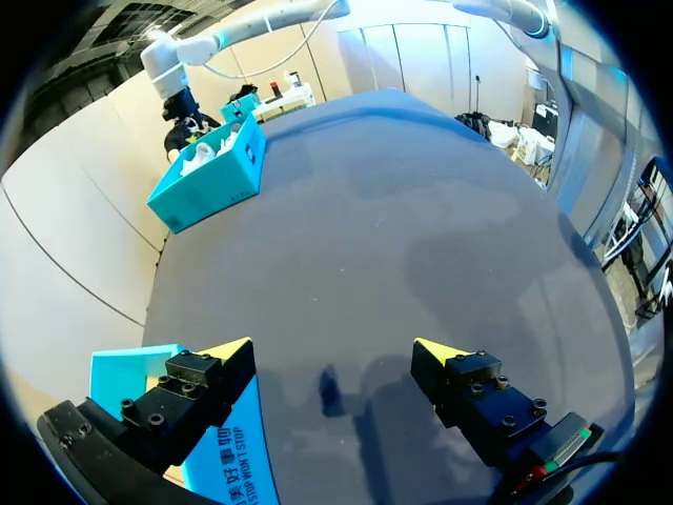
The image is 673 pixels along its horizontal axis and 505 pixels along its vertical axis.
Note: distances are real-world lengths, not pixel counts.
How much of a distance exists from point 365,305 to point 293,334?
0.105m

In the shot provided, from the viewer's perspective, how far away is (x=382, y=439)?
0.187 metres

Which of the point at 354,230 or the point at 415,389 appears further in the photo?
the point at 354,230

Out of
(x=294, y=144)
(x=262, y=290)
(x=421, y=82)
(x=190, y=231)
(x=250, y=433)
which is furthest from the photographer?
(x=421, y=82)

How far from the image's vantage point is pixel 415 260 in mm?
310

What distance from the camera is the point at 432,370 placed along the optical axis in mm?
83

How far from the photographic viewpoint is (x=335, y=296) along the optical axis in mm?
310

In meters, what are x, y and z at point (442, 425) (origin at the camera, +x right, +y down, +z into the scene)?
(0.123, 0.191, 0.177)

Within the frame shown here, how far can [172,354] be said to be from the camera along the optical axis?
6.08 inches

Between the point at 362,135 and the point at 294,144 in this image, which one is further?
the point at 294,144

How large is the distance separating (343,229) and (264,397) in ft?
0.948

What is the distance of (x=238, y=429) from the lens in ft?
0.579

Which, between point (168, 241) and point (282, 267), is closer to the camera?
point (282, 267)

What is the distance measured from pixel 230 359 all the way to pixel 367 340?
8.18 inches

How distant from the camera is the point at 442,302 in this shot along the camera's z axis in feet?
0.869

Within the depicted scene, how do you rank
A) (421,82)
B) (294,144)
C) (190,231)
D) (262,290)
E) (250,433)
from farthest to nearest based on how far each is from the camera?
(421,82) → (294,144) → (190,231) → (262,290) → (250,433)

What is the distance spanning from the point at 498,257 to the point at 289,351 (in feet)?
1.107

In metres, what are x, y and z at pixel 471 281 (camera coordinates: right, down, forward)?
(0.192, 0.033, 0.268)

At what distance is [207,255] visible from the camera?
0.435 metres

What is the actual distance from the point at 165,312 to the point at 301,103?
2.289 meters

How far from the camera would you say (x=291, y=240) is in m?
0.392

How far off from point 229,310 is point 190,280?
155 mm

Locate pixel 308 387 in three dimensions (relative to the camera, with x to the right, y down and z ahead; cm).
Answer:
(-3.2, 16.2, 24.4)
